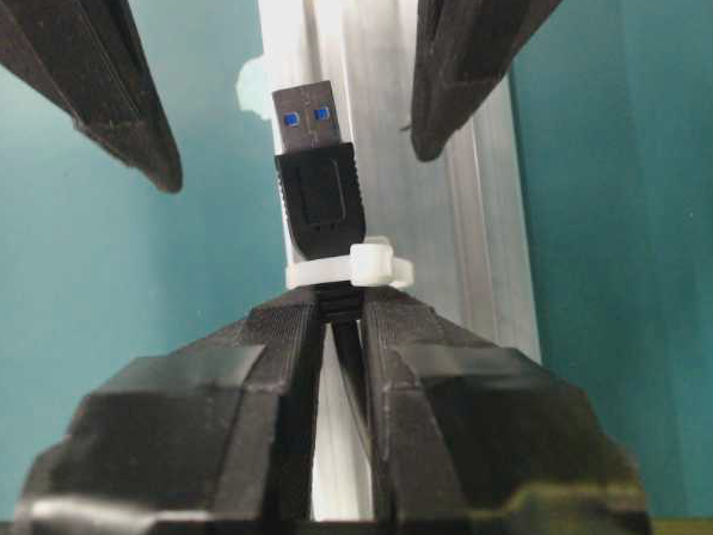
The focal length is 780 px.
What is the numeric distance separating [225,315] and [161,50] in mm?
76

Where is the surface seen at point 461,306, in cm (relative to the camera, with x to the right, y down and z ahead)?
(2.7, 1.0, 19.6)

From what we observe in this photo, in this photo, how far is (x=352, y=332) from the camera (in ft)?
0.531

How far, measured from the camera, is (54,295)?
0.211 m

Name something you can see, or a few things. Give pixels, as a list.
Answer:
- white ring (377, 265)

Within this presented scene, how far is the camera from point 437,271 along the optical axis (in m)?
0.197

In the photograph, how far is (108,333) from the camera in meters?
0.212

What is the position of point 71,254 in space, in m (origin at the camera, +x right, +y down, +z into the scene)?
(-0.078, -0.003, 0.212)

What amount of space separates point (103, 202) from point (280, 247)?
50 mm

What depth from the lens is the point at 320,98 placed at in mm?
154

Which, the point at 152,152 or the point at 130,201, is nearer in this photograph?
the point at 152,152

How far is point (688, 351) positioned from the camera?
22.2cm

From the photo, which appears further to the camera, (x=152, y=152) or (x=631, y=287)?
(x=631, y=287)

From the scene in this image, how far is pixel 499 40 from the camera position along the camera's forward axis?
0.339 ft

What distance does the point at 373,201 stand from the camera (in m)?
0.198

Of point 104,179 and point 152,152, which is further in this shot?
point 104,179

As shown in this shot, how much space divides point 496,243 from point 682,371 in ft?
0.234

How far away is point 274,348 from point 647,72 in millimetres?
168
